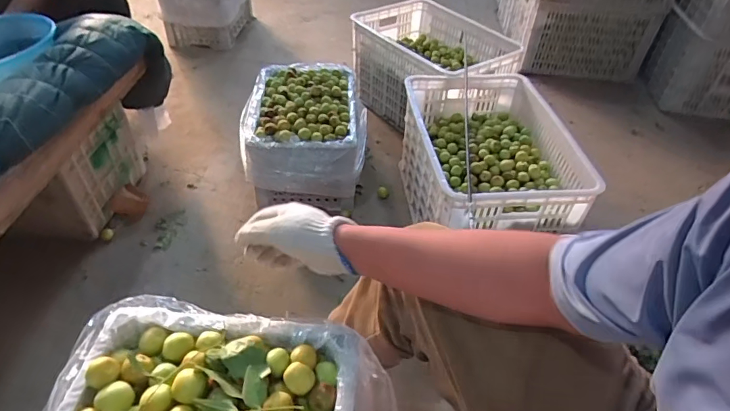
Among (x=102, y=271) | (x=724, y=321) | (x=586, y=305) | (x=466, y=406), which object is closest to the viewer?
(x=724, y=321)

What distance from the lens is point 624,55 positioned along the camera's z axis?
2.068m

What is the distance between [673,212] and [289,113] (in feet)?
3.354

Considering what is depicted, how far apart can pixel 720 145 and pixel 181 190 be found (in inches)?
78.52

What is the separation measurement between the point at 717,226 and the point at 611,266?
0.096 meters

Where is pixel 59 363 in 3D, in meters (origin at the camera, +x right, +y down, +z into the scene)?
(-0.647, 0.334, 0.961)

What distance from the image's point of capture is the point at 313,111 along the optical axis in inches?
49.31

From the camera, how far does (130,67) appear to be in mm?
1116

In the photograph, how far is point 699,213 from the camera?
0.285 m

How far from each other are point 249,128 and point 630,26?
1791 millimetres

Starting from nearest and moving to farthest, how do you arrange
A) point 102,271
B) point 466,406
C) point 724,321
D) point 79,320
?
point 724,321
point 466,406
point 79,320
point 102,271

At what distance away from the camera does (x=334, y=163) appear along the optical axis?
1.205 m

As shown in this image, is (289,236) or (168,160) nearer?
(289,236)

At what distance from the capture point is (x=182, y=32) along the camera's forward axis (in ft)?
6.720

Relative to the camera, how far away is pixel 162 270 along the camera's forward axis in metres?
1.179

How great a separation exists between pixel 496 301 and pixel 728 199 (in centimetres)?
23.2

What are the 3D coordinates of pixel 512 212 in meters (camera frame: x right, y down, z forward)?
(0.330, 0.016, 1.015)

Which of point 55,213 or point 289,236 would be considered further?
point 55,213

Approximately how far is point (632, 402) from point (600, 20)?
2.032m

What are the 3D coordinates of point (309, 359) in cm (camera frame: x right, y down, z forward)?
(-5.9, 16.6, 49.0)

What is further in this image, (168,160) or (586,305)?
(168,160)

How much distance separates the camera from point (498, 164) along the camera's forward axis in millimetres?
1176

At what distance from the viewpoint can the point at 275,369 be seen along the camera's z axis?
1.583 ft
